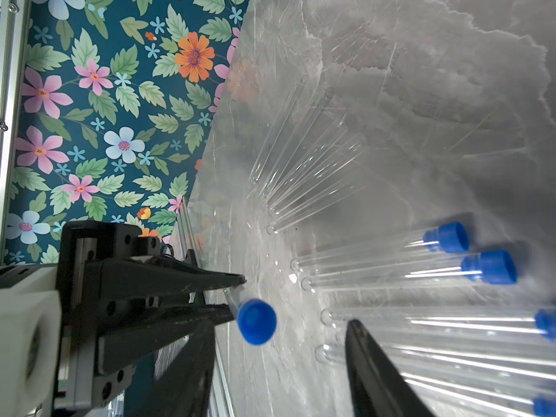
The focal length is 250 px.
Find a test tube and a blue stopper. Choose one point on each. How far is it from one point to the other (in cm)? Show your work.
Test tube: at (490, 267), depth ≈ 13.0 cm
Blue stopper: at (449, 234), depth ≈ 14.4 cm
Gap across the image ≈ 1.7 cm
Depth gap = 14.4 - 13.0 = 1.4 cm
Total distance = √(gap across the image² + depth gap²) = √(1.7² + 1.4²) = 2.2 cm
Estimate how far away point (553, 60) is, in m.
0.127
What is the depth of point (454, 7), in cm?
17.5
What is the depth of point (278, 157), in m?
0.333
